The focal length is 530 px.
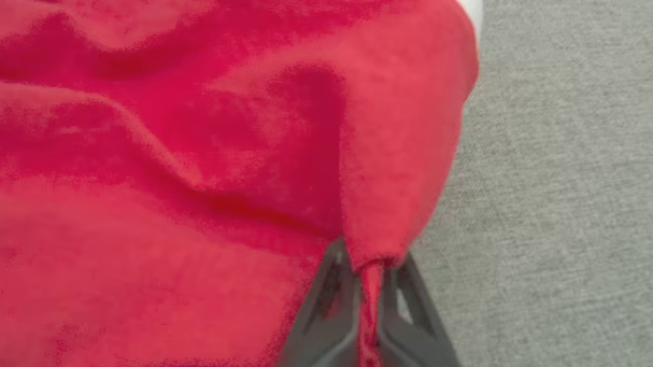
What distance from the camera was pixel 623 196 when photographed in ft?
0.495

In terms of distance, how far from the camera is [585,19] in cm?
20.1

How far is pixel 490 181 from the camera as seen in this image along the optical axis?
0.152m

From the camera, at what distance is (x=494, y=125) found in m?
0.165

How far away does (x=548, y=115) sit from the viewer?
16.9 cm

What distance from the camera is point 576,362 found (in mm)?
122

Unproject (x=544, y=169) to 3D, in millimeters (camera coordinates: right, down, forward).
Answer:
(65, -4, 155)

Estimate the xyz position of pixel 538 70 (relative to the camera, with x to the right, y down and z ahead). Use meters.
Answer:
(0.073, -0.039, 0.181)

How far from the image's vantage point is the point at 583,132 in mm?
165

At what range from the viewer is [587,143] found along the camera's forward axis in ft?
0.532

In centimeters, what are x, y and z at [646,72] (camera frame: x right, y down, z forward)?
(11.4, -3.9, 18.5)

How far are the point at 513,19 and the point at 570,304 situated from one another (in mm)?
114

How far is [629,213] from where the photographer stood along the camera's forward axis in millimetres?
147
